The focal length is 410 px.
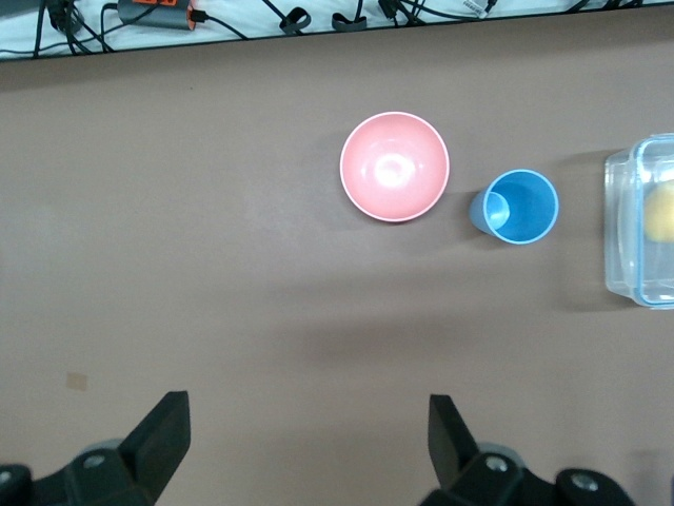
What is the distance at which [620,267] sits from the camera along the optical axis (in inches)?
20.73

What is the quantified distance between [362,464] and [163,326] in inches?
13.59

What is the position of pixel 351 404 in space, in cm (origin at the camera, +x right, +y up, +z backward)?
(1.6, -21.1, -57.5)

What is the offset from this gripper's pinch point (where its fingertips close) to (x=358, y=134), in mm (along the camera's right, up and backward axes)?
(34, 210, -346)

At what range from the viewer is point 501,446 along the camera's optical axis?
57.3 cm

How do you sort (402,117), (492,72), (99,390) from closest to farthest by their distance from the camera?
(402,117) → (492,72) → (99,390)

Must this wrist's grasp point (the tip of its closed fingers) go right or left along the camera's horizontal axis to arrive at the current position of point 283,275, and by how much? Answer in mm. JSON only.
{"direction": "left", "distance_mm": 67}

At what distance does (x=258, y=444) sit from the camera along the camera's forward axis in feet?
1.908

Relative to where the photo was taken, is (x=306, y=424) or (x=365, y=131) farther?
(x=306, y=424)

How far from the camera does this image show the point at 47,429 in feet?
1.935

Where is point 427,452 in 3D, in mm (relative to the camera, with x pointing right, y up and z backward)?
(124, -282, -576)

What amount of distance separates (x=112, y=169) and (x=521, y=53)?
0.585m

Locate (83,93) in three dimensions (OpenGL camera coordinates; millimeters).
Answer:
(-357, 225, -563)

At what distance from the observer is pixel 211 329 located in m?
0.575

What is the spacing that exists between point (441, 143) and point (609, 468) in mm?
513

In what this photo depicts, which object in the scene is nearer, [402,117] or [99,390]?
[402,117]

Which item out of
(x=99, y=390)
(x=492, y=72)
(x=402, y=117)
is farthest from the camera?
(x=99, y=390)

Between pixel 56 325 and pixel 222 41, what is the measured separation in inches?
18.33

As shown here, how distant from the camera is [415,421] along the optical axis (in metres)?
0.574

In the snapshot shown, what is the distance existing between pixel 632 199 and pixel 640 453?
362 millimetres

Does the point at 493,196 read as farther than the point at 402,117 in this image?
Yes

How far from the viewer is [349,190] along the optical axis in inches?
20.24

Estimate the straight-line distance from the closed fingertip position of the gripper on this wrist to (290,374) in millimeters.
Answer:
430

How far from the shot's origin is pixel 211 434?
0.583m

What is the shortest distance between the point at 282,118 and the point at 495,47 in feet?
0.994

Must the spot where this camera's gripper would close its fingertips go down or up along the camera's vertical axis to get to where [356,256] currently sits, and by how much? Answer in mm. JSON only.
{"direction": "up", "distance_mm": 57}

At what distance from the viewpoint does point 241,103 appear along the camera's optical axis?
1.830 ft
